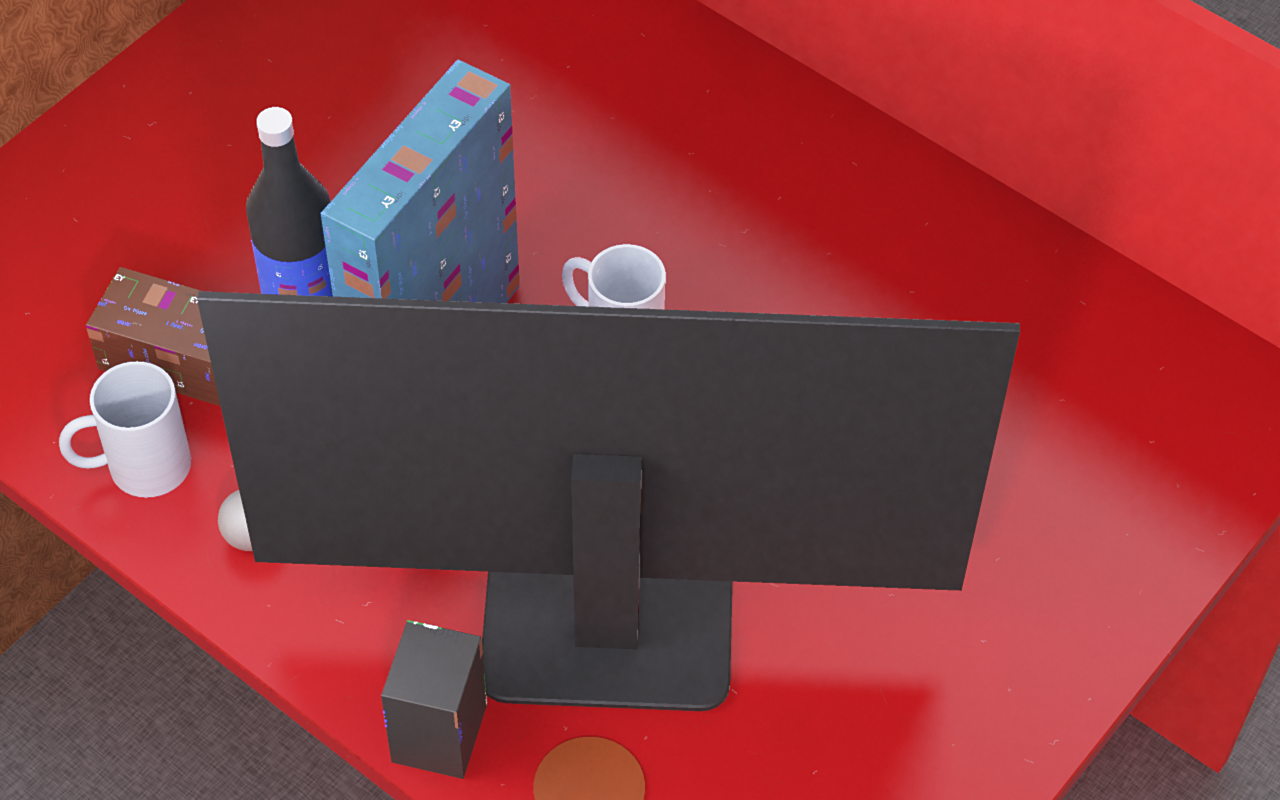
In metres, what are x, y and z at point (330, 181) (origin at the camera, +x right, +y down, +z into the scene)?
(-0.311, -0.220, 2.544)

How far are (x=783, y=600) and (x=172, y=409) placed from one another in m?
0.572

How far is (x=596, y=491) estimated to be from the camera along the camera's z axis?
6.635 feet

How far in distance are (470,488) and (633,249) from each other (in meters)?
0.382

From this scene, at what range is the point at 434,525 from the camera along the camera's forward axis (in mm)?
2125

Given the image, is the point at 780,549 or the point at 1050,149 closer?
the point at 780,549

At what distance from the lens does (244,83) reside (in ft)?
8.588

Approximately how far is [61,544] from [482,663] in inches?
43.33

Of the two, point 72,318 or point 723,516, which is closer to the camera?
point 723,516

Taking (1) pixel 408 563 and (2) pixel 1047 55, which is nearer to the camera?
(1) pixel 408 563

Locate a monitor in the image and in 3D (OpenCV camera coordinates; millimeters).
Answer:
(608, 465), at (-25, 52, 2018)

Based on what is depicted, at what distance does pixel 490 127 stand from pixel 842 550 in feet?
1.596

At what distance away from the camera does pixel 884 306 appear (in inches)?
96.93

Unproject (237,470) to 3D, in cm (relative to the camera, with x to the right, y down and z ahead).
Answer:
(-32.9, 5.8, 206.7)

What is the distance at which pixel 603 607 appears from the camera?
2173 millimetres

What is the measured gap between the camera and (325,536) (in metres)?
2.147

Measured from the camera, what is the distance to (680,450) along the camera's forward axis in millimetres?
2017

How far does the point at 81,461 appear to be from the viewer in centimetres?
230.6
